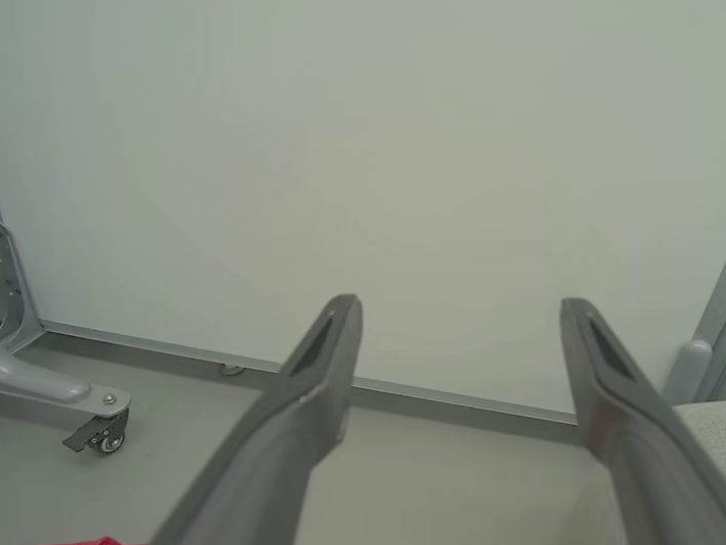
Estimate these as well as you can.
Distance, pixel (656, 61) to pixel (187, 513) (cm)? Reply in plain English.
The estimated distance from pixel (187, 513) to pixel (656, 61) is 56.4cm.
Is it the case that pixel (332, 392) is closer to the camera than pixel (656, 61)?
yes
How far does pixel (259, 60) lie from the point of view of this shot (cm)? Reply in plain English.
The estimated depth of pixel (259, 60) from the camera is 57.0cm.
How much deeper does pixel (53, 501) sit in the image than pixel (187, 513) (cm)? Reply in plain English.
The range offset of pixel (53, 501) beyond pixel (187, 513) is 59.2cm.
i need the depth for pixel (714, 88)
Give it in cm. Reply in plain English.
The camera is separated from pixel (714, 88) by 45.8cm.
What's the camera's distance to pixel (583, 373) (cm)? Reply in plain English.
Relative to the camera, pixel (583, 373) sits at a depth of 8.5cm.
